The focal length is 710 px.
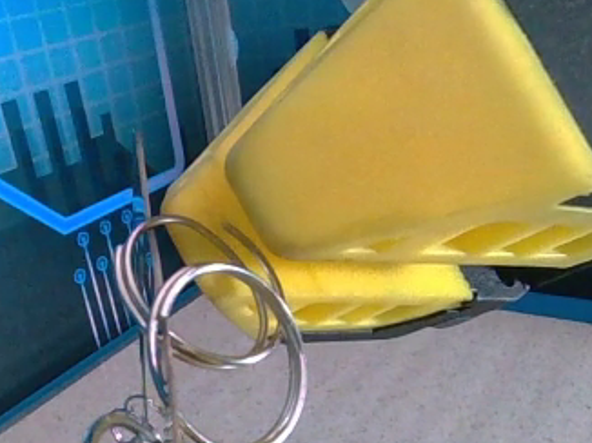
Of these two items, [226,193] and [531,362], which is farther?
[531,362]

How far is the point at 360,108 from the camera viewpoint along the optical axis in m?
0.083

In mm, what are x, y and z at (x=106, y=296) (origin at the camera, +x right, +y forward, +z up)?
(-228, 828, -90)

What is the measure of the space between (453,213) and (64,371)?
765 mm

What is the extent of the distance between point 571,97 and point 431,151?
1.7cm

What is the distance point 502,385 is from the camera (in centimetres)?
65.8

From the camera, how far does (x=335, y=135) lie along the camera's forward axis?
8.3 cm

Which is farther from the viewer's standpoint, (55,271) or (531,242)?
(55,271)

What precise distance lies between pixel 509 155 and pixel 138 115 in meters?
0.807

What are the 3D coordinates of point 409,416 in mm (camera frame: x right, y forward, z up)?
(99, 625, -171)

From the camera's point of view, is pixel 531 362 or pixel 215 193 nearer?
pixel 215 193

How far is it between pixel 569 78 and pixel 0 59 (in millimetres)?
693

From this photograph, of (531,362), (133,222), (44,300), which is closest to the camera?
(531,362)

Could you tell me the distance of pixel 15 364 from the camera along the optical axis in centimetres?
71.4

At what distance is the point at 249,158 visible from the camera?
0.084 m

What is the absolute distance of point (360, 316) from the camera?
0.394 ft

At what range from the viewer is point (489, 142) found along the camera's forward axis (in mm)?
81

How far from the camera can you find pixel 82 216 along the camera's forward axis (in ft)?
2.571

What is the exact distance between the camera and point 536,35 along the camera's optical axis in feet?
0.282

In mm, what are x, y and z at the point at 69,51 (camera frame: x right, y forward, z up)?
(-243, 755, 183)

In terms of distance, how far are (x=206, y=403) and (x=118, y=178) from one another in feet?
0.997

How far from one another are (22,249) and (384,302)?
26.45 inches

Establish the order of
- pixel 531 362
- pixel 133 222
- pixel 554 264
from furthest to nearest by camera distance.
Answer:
pixel 133 222 → pixel 531 362 → pixel 554 264
